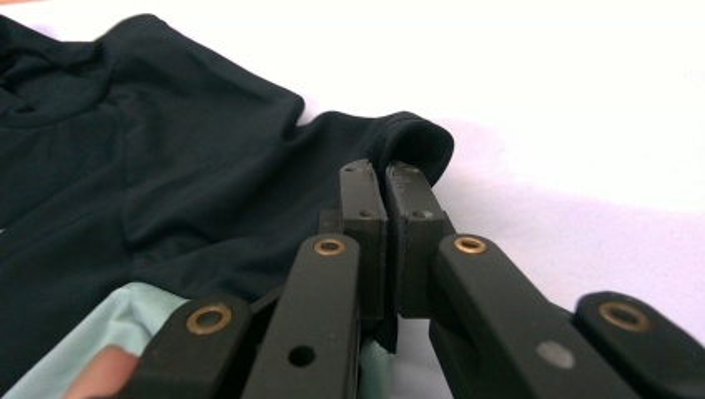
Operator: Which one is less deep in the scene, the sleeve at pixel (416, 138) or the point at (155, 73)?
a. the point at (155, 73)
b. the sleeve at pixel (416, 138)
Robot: b. the sleeve at pixel (416, 138)
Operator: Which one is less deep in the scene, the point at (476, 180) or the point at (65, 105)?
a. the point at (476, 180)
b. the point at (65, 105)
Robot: a. the point at (476, 180)
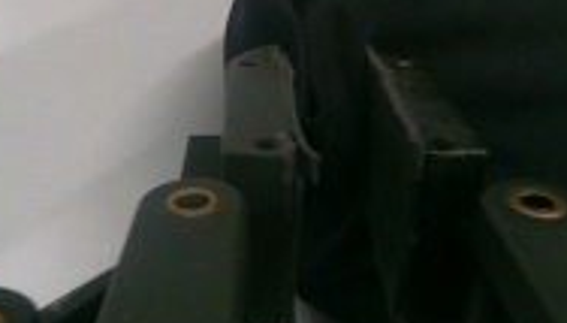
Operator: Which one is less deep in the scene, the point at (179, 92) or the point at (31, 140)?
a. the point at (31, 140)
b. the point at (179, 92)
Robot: a. the point at (31, 140)
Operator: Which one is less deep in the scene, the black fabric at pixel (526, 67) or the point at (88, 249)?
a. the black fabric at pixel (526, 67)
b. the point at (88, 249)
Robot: a. the black fabric at pixel (526, 67)
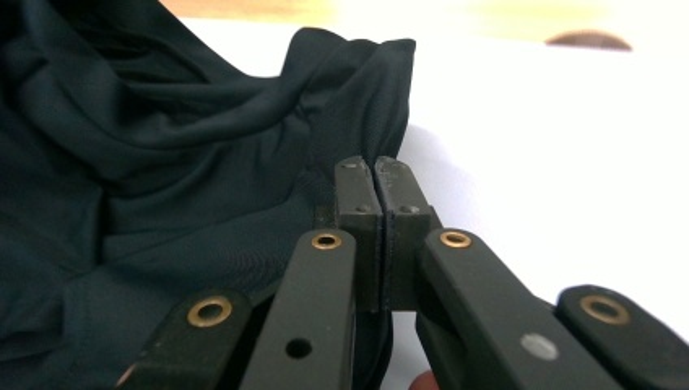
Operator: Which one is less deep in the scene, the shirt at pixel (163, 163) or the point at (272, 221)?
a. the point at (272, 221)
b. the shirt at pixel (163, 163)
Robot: a. the point at (272, 221)
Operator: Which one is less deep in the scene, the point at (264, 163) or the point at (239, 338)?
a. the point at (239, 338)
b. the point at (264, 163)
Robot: a. the point at (239, 338)
